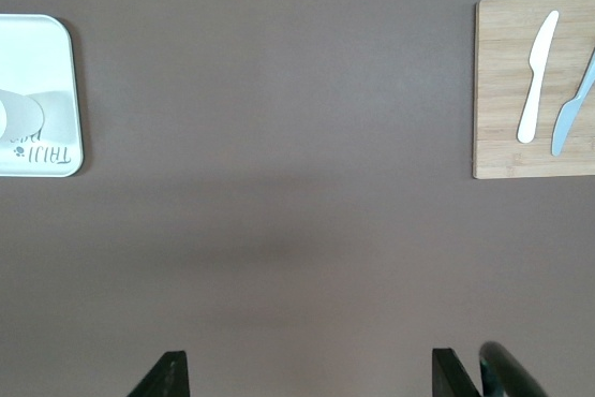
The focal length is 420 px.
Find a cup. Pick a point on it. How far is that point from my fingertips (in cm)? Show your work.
Where the fingertips would meet: at (309, 355), depth ≈ 16.4 cm
Cup: at (16, 114), depth ≈ 53.1 cm
Forward = object depth − fingertip depth = 53.1 − 16.4 = 36.7 cm
Right of the fingertips ≈ -40.3 cm
Down from the fingertips ≈ -17.6 cm
Distance = √(forward² + right² + down²) = √(36.7² + (-40.3)² + (-17.6)²) = 57.3 cm
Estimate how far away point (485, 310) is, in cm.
63.8
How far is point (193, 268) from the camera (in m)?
0.631
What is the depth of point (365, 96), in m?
0.579
